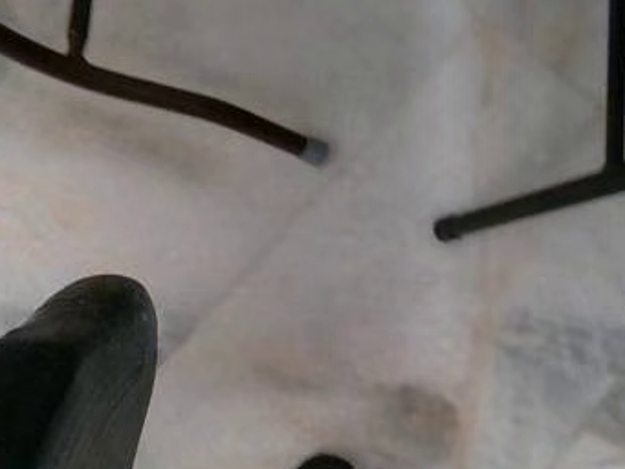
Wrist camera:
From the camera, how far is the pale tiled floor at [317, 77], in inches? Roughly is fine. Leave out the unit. 29
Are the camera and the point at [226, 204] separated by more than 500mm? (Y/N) Y
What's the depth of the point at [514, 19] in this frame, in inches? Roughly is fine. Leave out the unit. 29
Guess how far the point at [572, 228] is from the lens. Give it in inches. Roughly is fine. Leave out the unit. 27
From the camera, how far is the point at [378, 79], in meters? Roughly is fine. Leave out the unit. 0.73
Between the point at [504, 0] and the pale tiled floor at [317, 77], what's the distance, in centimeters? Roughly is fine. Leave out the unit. 20
